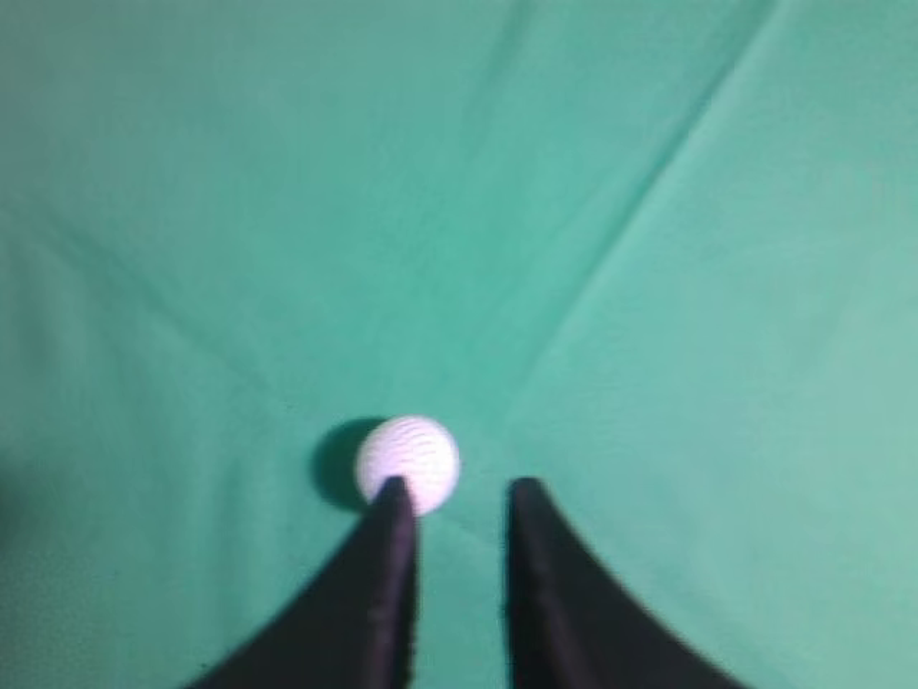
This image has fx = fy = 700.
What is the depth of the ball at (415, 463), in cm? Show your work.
True span ≈ 5.0 cm
Edge pixels: (361, 450), (458, 475)
Span in the image = √((458 - 361)² + (475 - 450)²) = 100 px
Depth = focal length · true span / span in the image = 700 · 5.0 / 100 = 35.0 cm
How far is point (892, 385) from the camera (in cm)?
38.7
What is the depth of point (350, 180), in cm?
38.4
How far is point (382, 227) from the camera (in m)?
0.381
